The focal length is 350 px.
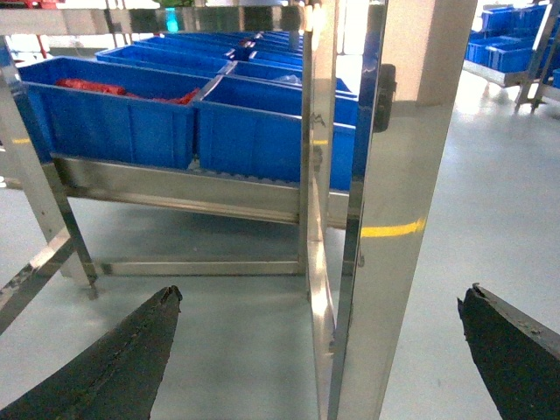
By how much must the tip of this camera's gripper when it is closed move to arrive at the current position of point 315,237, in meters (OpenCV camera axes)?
(0.059, 0.023, 0.693)

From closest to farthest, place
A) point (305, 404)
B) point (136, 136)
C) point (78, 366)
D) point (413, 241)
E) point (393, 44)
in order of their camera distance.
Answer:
point (78, 366) → point (393, 44) → point (413, 241) → point (305, 404) → point (136, 136)

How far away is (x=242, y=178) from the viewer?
86.6 centimetres

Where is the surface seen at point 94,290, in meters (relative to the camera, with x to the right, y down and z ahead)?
(-0.487, 0.185, 0.886)

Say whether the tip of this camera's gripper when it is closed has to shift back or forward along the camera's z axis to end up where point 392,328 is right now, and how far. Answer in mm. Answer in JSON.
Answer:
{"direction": "forward", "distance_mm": 143}

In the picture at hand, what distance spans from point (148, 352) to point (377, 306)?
17.8 cm

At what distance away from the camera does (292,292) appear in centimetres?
92.7

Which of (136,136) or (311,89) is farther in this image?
(136,136)

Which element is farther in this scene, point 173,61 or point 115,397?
point 173,61

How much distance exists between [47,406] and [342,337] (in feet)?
0.739

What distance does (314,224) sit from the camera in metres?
0.781

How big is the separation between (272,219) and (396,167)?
0.726 metres

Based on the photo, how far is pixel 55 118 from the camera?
82.2 centimetres

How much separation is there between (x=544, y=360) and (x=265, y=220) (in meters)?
0.843

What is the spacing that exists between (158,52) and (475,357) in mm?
1602

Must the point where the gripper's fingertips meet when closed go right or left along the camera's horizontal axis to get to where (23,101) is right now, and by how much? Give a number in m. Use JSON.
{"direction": "left", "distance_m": 0.507}

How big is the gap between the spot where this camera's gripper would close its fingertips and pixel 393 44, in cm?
12.0

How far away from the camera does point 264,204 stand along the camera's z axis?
883mm

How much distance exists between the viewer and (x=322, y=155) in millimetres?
726

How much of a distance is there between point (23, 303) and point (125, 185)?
328 mm

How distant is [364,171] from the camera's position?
18.8 cm

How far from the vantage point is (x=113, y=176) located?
84.0 centimetres

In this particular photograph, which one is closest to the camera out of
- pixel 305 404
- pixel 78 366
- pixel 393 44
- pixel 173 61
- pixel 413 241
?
pixel 78 366

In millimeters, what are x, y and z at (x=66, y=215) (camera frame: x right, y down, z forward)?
(-493, -4, 786)

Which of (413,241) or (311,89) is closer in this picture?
(413,241)

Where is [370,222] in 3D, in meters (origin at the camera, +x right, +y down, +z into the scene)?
(0.049, 0.003, 0.202)

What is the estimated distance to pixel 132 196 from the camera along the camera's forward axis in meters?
0.872
